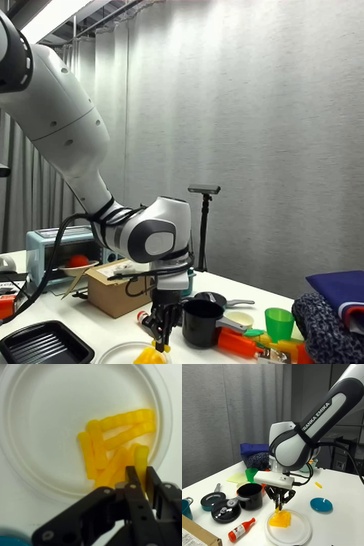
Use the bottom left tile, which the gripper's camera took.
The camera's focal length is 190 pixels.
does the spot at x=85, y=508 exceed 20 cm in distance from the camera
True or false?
false
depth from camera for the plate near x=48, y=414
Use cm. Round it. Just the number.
20
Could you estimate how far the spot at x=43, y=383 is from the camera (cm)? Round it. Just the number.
19
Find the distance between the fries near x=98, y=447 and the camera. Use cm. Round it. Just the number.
19
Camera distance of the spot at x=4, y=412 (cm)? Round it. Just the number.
20
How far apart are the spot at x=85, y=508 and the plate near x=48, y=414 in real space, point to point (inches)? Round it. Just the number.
5
